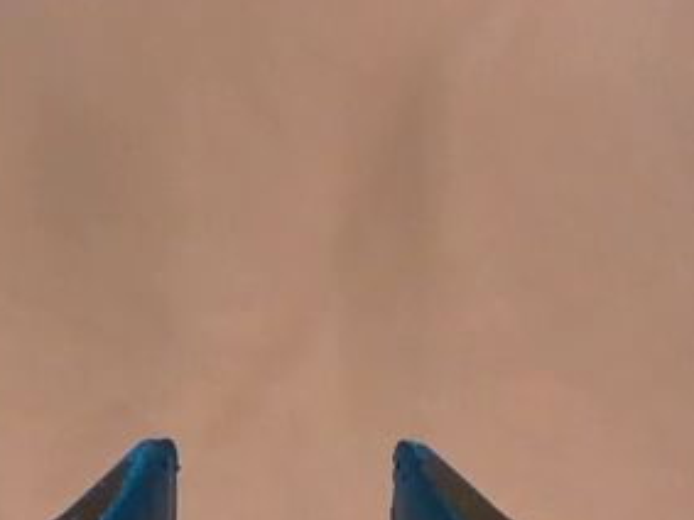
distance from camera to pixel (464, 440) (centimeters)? approximately 24.2 centimetres
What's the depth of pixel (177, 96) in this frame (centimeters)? approximately 22.8 centimetres
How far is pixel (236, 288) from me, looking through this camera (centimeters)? approximately 23.4 centimetres
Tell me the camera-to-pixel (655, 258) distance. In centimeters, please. approximately 23.7 centimetres
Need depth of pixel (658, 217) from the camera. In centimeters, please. approximately 23.6 centimetres
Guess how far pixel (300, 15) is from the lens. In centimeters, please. approximately 22.7 centimetres
